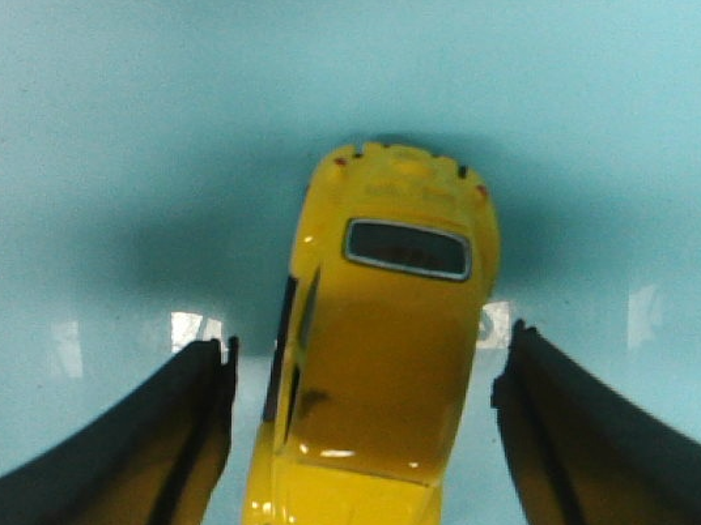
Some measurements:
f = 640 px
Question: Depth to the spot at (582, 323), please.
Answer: The range from the camera to the spot at (582, 323) is 0.172 meters.

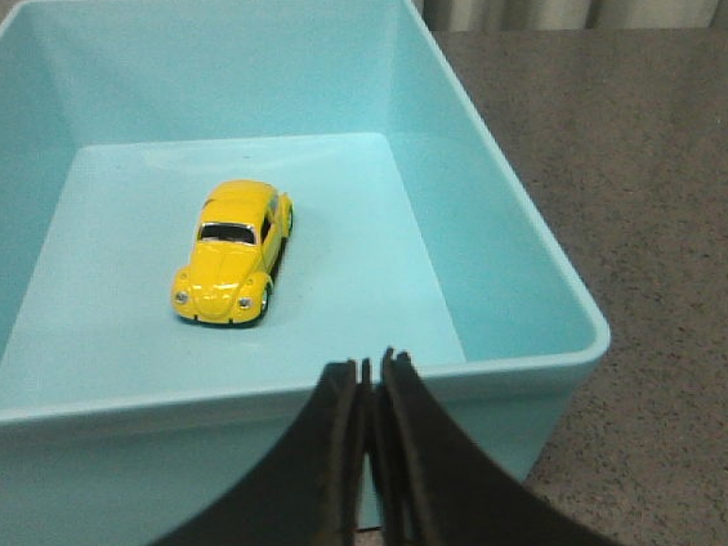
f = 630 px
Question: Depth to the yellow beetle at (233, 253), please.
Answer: The range from the camera to the yellow beetle at (233, 253) is 0.320 meters.

